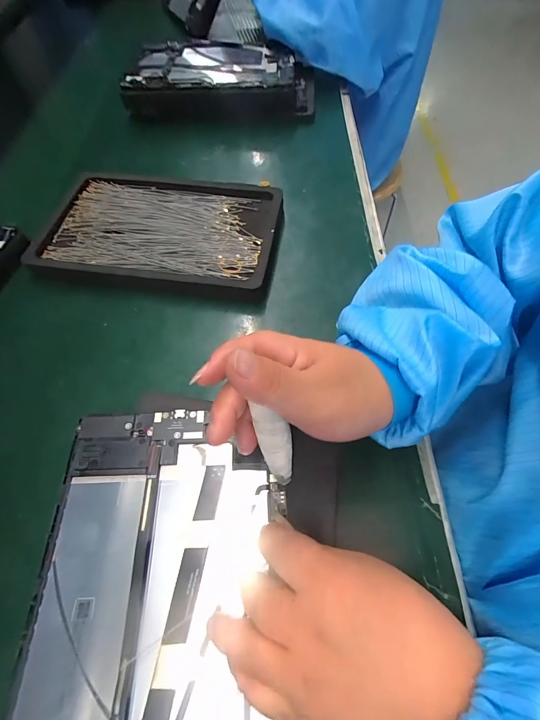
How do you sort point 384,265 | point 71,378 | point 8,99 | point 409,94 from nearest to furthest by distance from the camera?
point 384,265
point 71,378
point 409,94
point 8,99

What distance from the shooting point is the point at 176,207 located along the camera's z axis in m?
0.377

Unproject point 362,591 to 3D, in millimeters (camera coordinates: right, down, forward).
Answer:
(41, 103, 152)

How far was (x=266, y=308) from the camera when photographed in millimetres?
333

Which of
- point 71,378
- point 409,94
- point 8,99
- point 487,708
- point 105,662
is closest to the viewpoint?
point 487,708

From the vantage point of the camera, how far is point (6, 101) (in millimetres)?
801

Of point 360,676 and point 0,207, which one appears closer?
point 360,676

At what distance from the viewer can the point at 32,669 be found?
0.602 ft

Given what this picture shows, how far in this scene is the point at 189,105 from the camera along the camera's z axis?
470mm

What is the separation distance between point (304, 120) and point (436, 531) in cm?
53.4

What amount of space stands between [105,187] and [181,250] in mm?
148

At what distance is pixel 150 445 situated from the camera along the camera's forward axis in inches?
9.44

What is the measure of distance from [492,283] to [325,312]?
15.2 cm

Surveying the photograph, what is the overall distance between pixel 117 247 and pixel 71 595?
302mm

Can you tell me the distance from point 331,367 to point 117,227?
311mm

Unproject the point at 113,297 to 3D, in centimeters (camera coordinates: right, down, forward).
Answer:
(-15.2, -6.1, 33.0)

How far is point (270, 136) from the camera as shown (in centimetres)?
47.4

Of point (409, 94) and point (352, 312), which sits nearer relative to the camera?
point (352, 312)

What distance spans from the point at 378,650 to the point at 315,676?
29mm

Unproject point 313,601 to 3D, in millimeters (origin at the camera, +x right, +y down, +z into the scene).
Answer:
(19, 107, 150)

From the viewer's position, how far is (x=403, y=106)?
72.4cm

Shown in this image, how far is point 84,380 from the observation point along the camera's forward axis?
0.302 meters
